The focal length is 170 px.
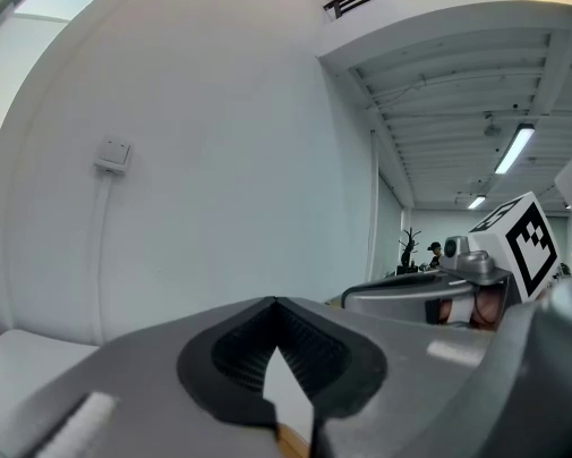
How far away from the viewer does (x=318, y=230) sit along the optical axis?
92.9 centimetres

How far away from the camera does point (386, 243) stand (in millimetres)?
2921

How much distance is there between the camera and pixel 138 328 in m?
0.350

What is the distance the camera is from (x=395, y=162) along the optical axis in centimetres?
218.7

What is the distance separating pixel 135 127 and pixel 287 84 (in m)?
0.718

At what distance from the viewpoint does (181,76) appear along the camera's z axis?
0.353 metres

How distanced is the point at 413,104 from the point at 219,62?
1943 mm

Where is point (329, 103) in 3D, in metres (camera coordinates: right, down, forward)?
(0.304, -0.836, 0.964)

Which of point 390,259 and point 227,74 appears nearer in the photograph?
point 227,74

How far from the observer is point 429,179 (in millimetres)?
2802

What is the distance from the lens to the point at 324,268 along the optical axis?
39.53 inches

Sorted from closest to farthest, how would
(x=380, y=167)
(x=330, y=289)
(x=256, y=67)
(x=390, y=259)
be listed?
(x=256, y=67)
(x=330, y=289)
(x=380, y=167)
(x=390, y=259)

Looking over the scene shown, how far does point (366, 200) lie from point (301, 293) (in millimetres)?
1097

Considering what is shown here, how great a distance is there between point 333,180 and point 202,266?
875mm

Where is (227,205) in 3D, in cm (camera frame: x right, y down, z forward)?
(-19.3, -7.5, 53.4)

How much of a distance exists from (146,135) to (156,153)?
0.059 m

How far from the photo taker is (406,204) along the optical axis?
3.939 metres

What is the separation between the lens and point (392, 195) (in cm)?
315.6

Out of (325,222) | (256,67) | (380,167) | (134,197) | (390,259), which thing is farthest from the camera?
(390,259)

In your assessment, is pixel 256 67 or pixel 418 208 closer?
pixel 256 67

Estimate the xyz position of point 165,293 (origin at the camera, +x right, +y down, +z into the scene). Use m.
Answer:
(-0.337, 0.190, 0.411)

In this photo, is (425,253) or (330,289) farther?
(425,253)

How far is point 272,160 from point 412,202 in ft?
15.003
